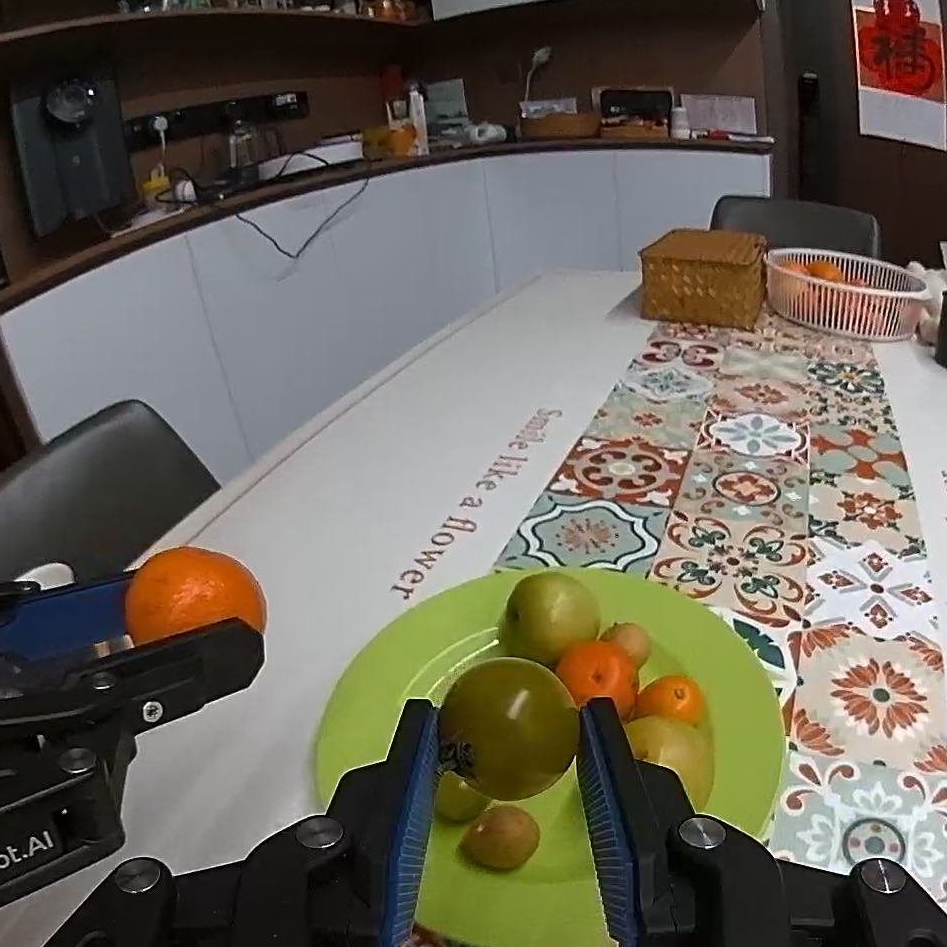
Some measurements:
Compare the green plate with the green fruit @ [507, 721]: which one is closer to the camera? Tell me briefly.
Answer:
The green fruit, by the look of it.
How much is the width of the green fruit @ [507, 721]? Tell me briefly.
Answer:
2.6 cm or so.
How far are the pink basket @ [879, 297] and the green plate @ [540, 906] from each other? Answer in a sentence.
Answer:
It's about 78.3 cm.
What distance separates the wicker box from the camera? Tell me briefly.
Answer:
About 71.0 cm.
